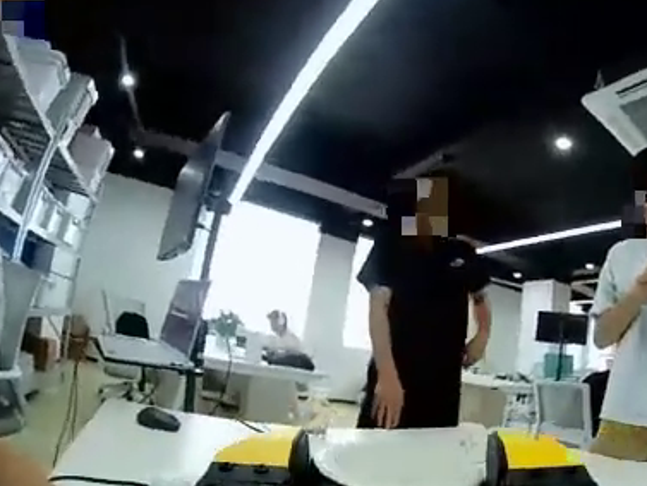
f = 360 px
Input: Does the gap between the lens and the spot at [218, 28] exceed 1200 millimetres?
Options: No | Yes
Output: Yes
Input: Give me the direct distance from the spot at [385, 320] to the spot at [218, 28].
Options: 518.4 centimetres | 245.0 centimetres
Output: 245.0 centimetres
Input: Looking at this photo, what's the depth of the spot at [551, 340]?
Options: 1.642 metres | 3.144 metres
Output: 3.144 metres
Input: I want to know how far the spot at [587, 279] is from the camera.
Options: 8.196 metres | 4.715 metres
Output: 4.715 metres
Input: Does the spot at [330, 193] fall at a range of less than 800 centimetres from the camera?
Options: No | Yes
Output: Yes
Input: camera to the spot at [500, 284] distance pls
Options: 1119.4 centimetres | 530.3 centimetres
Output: 530.3 centimetres
